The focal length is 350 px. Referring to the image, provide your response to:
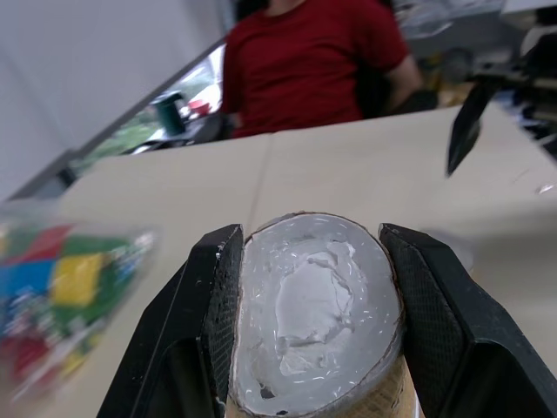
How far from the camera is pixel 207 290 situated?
0.221 ft

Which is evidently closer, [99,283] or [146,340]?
[146,340]

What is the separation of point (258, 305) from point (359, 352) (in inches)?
1.09

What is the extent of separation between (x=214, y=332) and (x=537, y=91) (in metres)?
0.274

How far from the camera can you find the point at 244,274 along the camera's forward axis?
96 millimetres

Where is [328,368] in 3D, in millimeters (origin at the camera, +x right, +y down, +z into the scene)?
(11, 35, 77)

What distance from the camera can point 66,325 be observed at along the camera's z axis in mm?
345

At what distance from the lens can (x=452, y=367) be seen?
6.1 cm

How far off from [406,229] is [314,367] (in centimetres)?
4.5

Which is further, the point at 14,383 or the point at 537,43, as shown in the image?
the point at 14,383

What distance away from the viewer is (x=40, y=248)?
1.312ft

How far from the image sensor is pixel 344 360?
0.253ft

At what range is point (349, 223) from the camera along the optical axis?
10.3cm

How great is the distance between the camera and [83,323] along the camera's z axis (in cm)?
35.4

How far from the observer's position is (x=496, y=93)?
0.819 feet

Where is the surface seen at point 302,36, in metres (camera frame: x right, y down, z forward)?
(0.063, -0.451, 0.890)

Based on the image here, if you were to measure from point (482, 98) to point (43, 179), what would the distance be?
94.2 centimetres

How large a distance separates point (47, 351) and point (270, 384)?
0.352 metres

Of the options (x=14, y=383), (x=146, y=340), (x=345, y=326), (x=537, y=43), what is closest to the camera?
(x=146, y=340)

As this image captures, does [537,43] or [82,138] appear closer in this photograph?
[537,43]

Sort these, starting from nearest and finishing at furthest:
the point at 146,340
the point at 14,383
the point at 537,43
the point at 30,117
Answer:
the point at 146,340
the point at 537,43
the point at 14,383
the point at 30,117

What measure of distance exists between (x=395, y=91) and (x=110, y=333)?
0.882 meters

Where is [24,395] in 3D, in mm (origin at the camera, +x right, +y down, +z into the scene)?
(-235, 172, 319)
